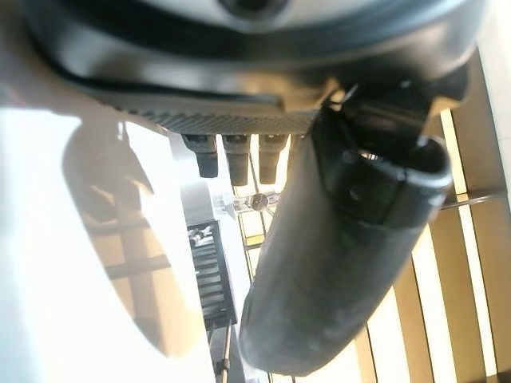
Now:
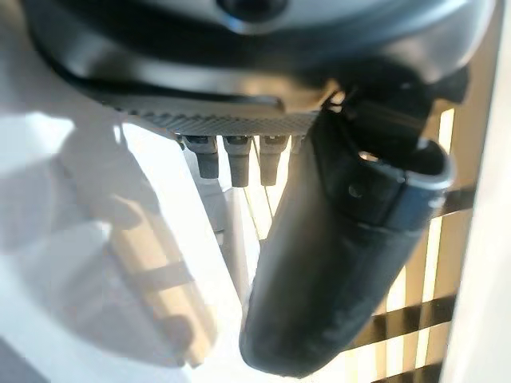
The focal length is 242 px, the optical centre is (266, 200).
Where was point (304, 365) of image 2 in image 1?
on the gripper
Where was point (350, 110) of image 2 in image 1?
on the gripper
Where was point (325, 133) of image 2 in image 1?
on the gripper
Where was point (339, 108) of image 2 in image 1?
on the gripper
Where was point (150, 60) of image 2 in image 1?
on the gripper
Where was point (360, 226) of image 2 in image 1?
on the gripper
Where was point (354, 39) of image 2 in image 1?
on the gripper
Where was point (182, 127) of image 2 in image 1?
on the gripper
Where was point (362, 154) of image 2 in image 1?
on the gripper
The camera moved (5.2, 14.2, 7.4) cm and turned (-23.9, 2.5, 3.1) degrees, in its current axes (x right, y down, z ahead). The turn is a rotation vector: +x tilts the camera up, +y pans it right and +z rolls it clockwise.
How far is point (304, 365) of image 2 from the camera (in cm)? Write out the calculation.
Match in image 1: it moves with the camera, so can't triangulate
Depth ~ 7.9 cm
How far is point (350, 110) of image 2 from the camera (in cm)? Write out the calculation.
Match in image 1: it moves with the camera, so can't triangulate
Depth ~ 5.4 cm
